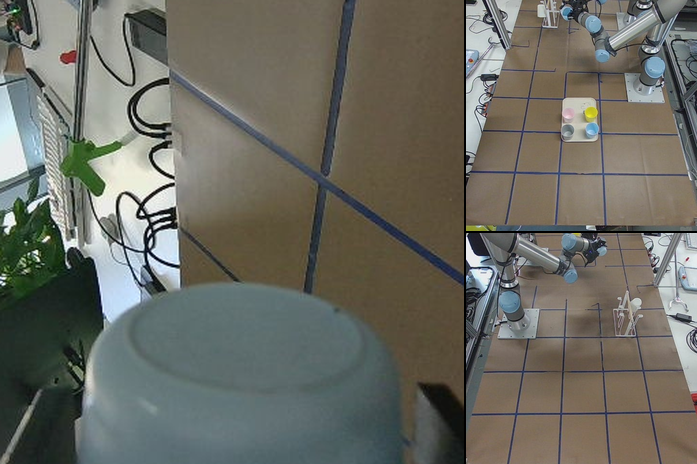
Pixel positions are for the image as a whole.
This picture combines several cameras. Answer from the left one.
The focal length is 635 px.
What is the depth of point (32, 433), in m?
0.127
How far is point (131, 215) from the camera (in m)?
1.182
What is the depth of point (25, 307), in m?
1.007
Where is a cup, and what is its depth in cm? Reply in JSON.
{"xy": [243, 411], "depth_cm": 10.2}
